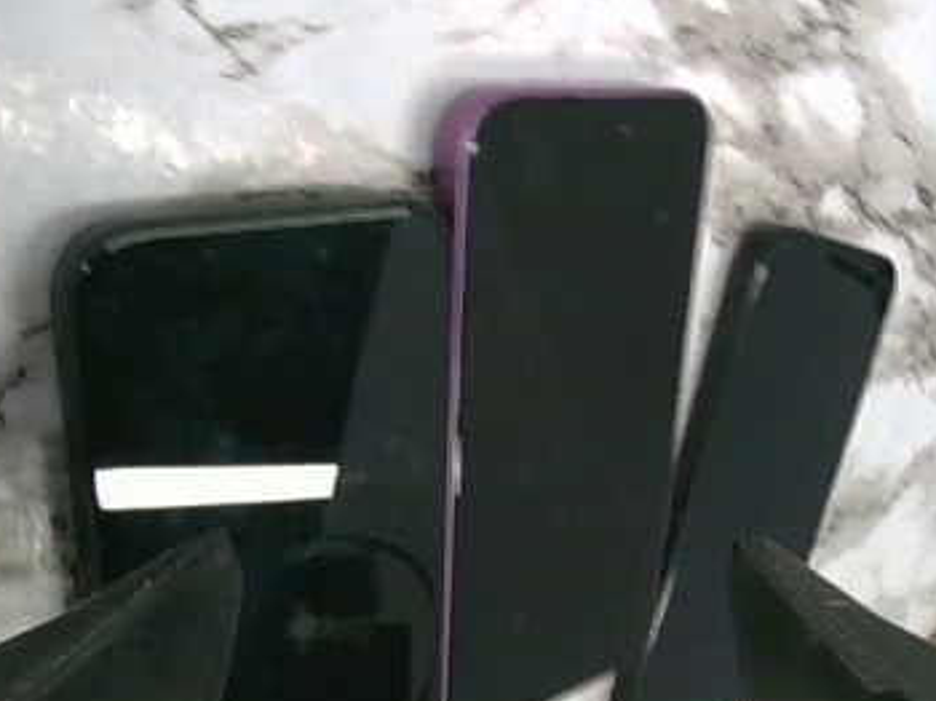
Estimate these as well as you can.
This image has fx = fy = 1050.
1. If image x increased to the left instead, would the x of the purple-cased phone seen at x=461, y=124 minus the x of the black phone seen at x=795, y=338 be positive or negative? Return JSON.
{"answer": "positive"}
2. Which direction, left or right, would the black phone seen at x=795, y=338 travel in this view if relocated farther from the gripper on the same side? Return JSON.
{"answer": "right"}
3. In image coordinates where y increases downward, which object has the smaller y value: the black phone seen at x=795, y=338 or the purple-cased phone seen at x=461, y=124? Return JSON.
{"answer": "the purple-cased phone"}
